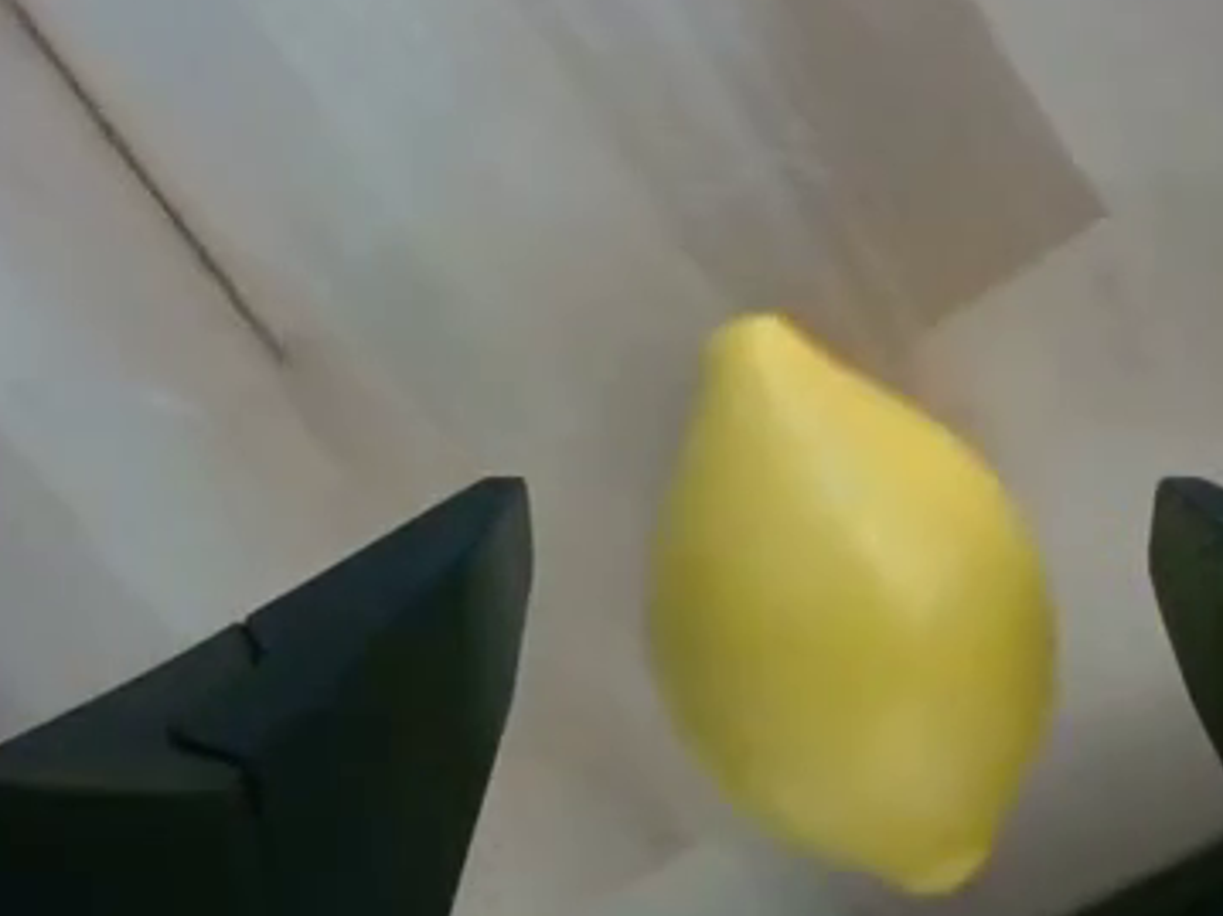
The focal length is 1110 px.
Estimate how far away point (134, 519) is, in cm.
14.8
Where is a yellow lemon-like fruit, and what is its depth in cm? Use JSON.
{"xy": [853, 614], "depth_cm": 10.5}
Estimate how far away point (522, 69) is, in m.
0.130
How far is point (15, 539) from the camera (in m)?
0.150
